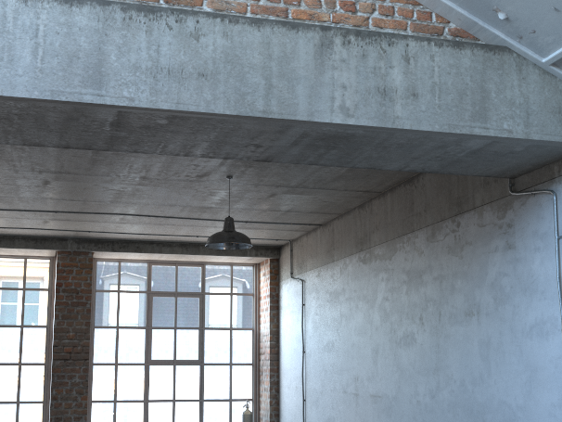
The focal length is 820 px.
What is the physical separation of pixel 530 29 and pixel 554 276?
6.27 feet

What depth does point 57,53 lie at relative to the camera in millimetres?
4923

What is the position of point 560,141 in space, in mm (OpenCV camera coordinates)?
(1960, -487, 5791)

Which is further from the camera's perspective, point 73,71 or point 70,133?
point 70,133

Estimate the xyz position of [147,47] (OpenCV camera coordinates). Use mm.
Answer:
(-822, -1007, 5087)

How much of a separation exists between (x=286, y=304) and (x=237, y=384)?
6.02 ft

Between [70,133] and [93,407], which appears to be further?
[93,407]

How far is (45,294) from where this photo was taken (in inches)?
528

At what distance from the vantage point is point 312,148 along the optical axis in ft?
19.5

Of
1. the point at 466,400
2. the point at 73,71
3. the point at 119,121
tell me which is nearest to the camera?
the point at 73,71

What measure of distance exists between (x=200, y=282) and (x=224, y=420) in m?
2.37

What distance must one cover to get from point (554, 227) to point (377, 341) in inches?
143

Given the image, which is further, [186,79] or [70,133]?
[70,133]

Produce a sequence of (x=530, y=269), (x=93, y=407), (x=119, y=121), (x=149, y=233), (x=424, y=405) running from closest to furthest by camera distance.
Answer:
(x=119, y=121)
(x=530, y=269)
(x=424, y=405)
(x=149, y=233)
(x=93, y=407)

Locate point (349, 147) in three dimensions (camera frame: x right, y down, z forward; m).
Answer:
(0.49, -0.46, 5.91)

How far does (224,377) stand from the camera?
45.8ft

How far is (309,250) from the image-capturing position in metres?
12.2

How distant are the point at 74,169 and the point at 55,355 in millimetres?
5022

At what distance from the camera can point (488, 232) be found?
7.26 meters

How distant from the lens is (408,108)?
551 cm

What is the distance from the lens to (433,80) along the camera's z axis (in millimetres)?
5603

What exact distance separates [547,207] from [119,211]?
6019mm

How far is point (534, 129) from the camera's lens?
5751mm
